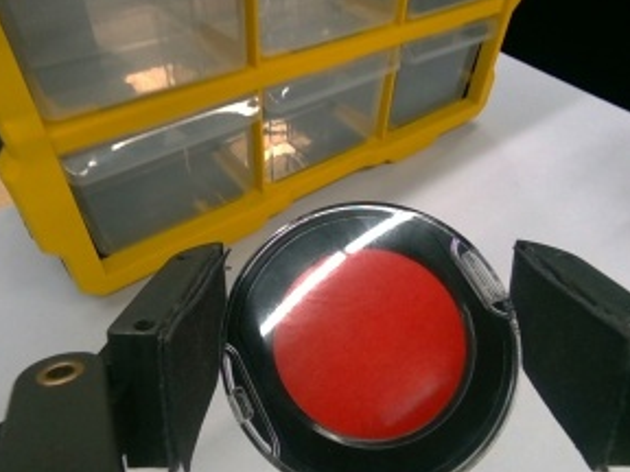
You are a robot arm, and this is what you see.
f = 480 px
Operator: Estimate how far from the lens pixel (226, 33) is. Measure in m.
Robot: 0.262
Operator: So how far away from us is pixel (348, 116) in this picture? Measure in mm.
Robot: 372
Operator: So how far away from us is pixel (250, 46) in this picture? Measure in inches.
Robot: 10.8
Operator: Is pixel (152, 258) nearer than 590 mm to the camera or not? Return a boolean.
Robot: True
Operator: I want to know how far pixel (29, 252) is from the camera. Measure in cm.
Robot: 32.9
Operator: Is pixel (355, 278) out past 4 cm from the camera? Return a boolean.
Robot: True
